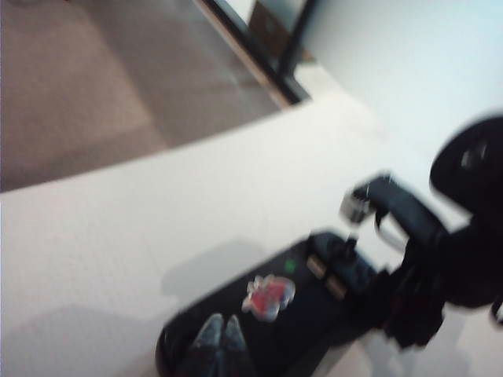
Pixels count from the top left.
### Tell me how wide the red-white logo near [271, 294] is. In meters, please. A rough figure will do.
My estimate is 0.04 m.

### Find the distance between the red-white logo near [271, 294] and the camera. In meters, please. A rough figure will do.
Depth: 0.32 m.

